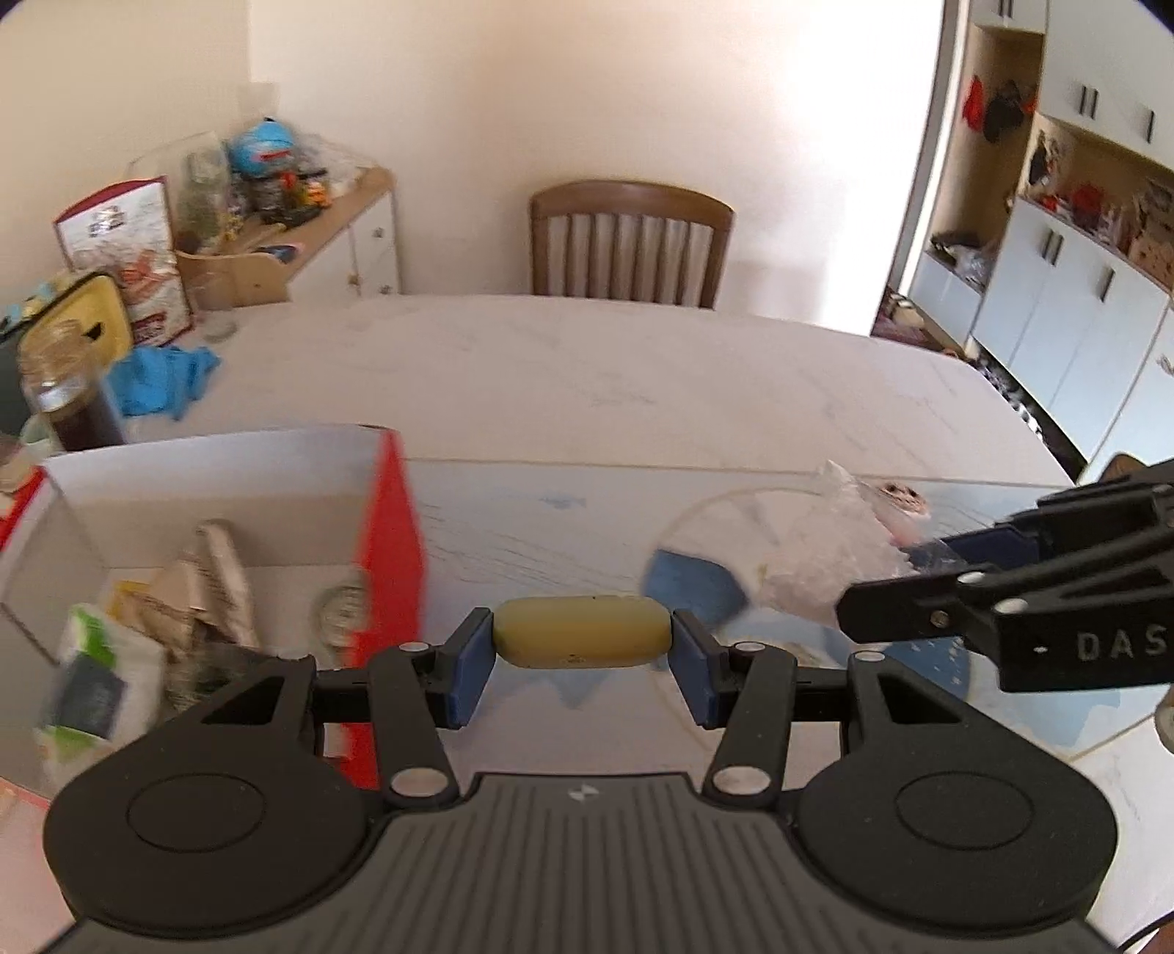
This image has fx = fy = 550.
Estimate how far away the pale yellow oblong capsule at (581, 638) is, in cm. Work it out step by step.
Physical span ≈ 1.9 cm
Edges: (581, 596), (582, 669)
Span in pixels = sqrt((582 - 581)^2 + (669 - 596)^2) = 73 px
Distance from the camera = focal length * physical span / span in pixels = 550 * 1.9 / 73 = 14.3 cm
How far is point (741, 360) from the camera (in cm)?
56.7
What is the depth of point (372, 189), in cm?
101.2
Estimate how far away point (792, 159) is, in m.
1.073
